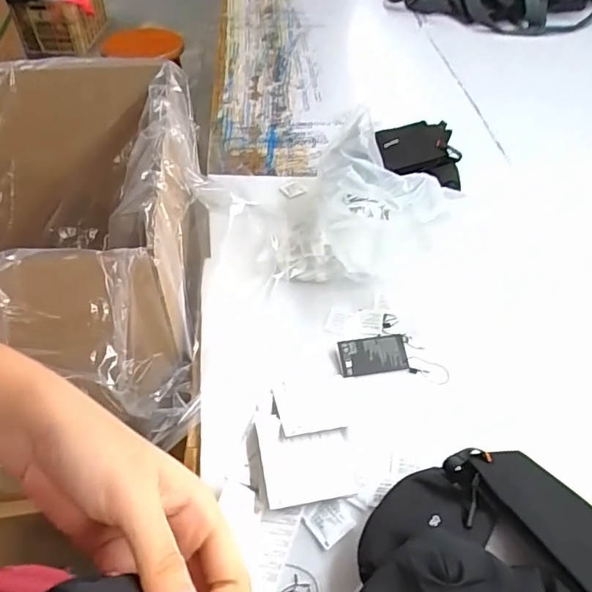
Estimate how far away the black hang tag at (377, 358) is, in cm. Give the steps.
Edge pixels: (339, 360), (406, 351)
True size ~ 8.9 cm
Size in pixels = sqrt((406 - 339)**2 + (360 - 351)**2) = 68 px
Focal length ~ 510 px
Depth = focal length * true size / size in pixels = 510 * 8.9 / 68 = 66.8 cm
